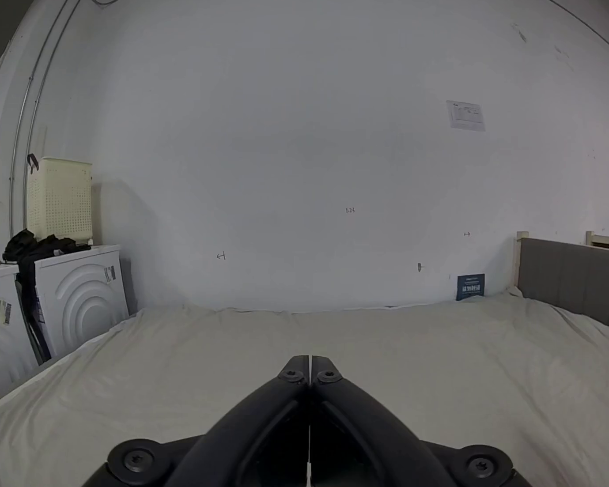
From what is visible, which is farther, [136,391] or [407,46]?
[407,46]

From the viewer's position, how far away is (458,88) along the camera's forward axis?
1035 mm

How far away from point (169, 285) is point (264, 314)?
61.0 centimetres

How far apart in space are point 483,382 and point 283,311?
34.08 inches

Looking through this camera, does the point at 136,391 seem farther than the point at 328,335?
No

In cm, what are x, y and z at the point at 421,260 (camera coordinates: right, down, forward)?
(57.3, 8.4, 114.4)

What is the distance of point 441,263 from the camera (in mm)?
1136

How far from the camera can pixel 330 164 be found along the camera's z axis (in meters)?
1.14

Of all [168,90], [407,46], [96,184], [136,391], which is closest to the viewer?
[136,391]

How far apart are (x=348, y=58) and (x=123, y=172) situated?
1.44 meters

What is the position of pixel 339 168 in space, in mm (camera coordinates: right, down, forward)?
(164, -351, 1140)

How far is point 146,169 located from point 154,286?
671 mm

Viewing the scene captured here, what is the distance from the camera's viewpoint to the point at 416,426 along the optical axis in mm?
386

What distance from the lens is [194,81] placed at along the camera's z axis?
1.15 metres

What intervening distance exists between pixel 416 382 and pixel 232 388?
468 mm

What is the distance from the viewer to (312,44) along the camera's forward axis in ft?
3.55

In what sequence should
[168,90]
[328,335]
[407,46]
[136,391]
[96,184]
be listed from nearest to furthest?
[136,391] < [328,335] < [407,46] < [168,90] < [96,184]

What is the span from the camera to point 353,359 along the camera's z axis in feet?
2.26

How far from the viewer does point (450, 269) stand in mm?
1134

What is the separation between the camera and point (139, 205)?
124.8 centimetres

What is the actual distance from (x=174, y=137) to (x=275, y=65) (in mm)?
669

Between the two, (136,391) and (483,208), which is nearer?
(136,391)

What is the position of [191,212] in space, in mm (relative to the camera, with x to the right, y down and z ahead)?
(-588, -161, 1221)
